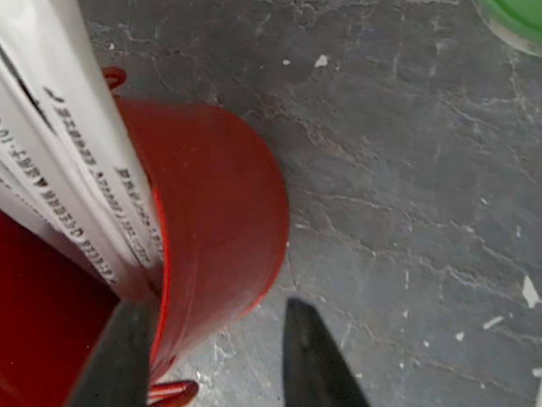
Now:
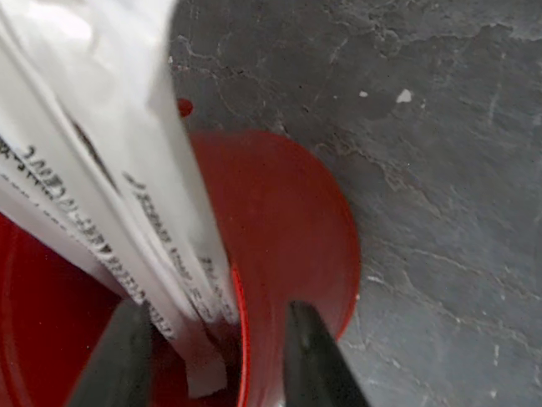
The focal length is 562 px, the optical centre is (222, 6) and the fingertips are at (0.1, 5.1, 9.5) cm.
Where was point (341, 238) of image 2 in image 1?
[271, 191]
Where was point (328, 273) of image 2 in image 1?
[259, 223]
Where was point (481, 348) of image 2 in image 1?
[394, 275]
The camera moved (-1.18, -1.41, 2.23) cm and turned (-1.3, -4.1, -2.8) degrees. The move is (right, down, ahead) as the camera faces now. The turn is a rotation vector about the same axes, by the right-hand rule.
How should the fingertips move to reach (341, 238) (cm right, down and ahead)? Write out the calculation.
Match in image 1: (271, 191)
Lens distortion: small
Without the rotation = (271, 191) rotated by (1.3, 4.1, 2.8) degrees = (302, 182)
Disparity in y = 182 − 238 = -56 px
Pixels from centre = 182 − 6 = 176 px
Depth = (focal length × move down − pixels from centre × move ahead) ÷ disparity = (562 × (-1.41) − 176 × 2.23) ÷ (-56) = (-792.42 − 392.48) ÷ (-56) = -1184.9 ÷ (-56) = 21.2 cm
Right of the camera ≈ 4.5 cm
Down from the camera ≈ 8.1 cm
From the fingertips = (right, down, depth) − fingertips = (4.5, 8.1, 21.2) − (0.1, 5.1, 9.5) = (4.4, 3.0, 11.7) cm
Is that point where the fingertips would close? no
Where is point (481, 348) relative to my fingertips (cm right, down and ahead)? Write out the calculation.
Match in image 1: (394, 275)
Lens distortion: small
Without the rotation = (394, 275) rotated by (1.3, 4.1, 2.8) degrees = (424, 275)
Disparity in y = 275 − 348 = -73 px
Pixels from centre = 275 − 6 = 269 px
Depth = (focal length × move down − pixels from centre × move ahead) ÷ disparity = (562 × (-1.41) − 269 × 2.23) ÷ (-73) = (-792.42 − 599.87) ÷ (-73) = -1392.29 ÷ (-73) = 19.1 cm
Right of the camera ≈ 8.8 cm
Down from the camera ≈ 10.9 cm
From the fingertips = (right, down, depth) − fingertips = (8.8, 10.9, 19.1) − (0.1, 5.1, 9.5) = (8.7, 5.8, 9.6) cm
Is that point where the fingertips would close? no
